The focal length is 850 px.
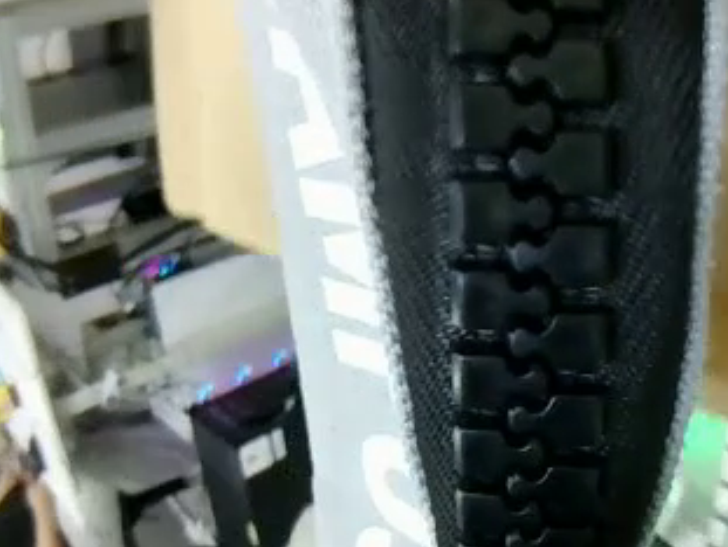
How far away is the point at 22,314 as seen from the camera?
76.57 inches

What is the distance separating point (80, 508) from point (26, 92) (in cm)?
113.9

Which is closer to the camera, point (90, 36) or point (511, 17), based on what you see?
point (511, 17)

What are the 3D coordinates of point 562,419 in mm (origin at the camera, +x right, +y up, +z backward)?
(17, -13, -72)

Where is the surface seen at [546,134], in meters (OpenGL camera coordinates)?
(0.014, 0.011, -0.064)

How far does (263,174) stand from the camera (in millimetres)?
403

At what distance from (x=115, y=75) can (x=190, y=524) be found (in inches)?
60.68

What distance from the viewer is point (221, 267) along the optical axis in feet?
7.118

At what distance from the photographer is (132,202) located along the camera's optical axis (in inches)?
84.59

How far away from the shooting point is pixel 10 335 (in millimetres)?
2044

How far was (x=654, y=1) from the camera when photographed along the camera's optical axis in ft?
0.200

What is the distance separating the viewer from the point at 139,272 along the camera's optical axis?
2087mm

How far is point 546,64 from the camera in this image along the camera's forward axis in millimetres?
62

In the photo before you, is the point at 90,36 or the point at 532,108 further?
the point at 90,36

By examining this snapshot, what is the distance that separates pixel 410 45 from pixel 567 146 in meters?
0.014

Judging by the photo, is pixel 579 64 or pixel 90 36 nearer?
pixel 579 64

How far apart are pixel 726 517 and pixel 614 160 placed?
1.805 ft

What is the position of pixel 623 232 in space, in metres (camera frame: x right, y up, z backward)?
(0.021, 0.003, -0.066)

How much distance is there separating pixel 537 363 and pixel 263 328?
2.148m

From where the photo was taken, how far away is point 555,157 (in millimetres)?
64
